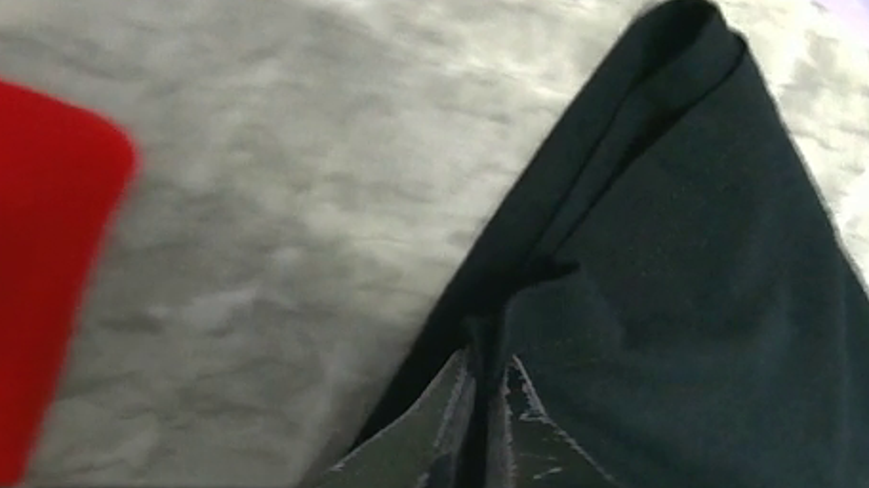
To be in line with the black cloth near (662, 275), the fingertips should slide 4.4 centimeters to the right.
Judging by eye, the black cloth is 19.8 centimeters from the camera.
